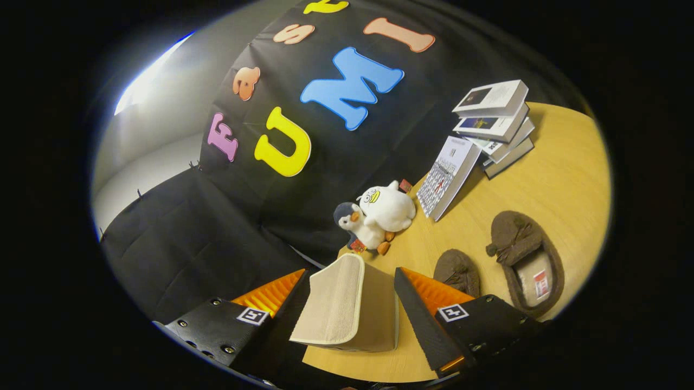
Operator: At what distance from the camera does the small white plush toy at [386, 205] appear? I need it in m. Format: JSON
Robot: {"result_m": 0.546}
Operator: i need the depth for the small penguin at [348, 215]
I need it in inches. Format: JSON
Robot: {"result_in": 22.3}
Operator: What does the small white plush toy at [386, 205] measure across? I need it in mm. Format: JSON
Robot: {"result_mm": 162}
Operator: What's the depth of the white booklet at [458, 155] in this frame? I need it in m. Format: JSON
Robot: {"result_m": 0.388}
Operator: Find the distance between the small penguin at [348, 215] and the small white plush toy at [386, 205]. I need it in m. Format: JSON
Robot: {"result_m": 0.128}
